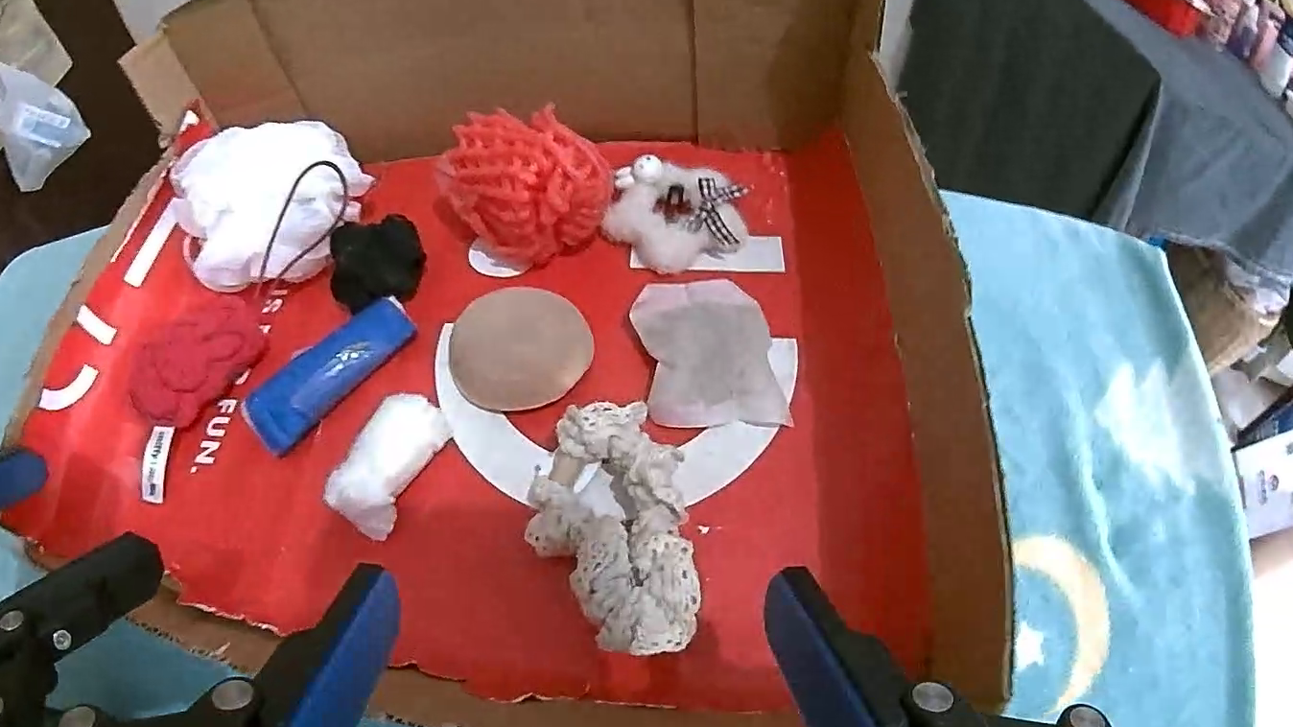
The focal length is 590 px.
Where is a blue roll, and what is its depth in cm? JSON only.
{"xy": [335, 374], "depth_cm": 21.3}
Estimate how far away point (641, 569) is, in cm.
14.7
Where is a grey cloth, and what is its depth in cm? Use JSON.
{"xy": [709, 364], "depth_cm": 19.9}
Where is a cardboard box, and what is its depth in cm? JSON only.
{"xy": [536, 0], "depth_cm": 21.2}
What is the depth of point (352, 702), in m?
0.08
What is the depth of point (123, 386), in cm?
22.8
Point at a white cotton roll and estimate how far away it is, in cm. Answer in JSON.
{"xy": [387, 460], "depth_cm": 18.6}
